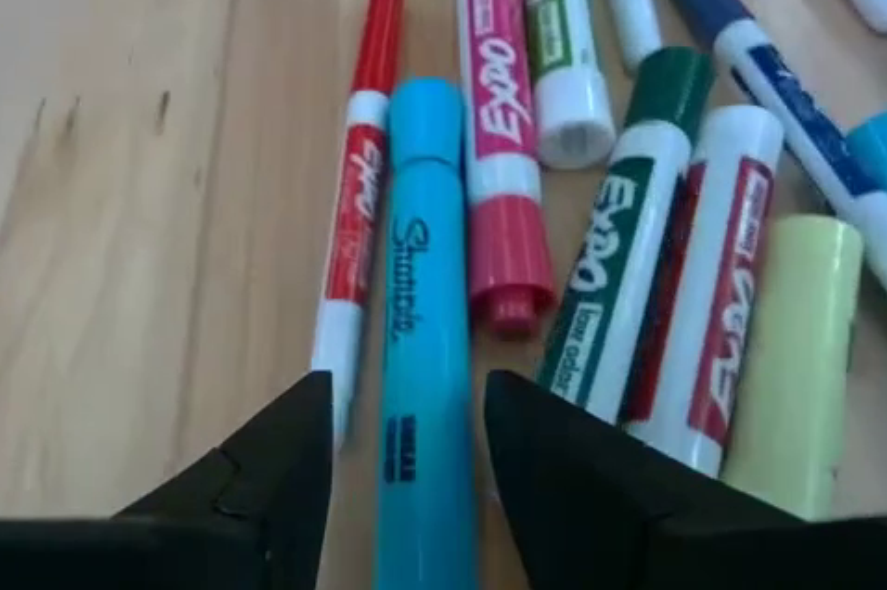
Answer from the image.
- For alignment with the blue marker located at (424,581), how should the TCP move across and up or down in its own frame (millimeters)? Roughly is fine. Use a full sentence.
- Relative to where the gripper currently aims, the blue marker located at (424,581) lies 0 mm right and 21 mm down.
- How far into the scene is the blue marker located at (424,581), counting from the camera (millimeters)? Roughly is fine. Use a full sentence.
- In camera coordinates, the blue marker located at (424,581) has a depth of 97 mm.
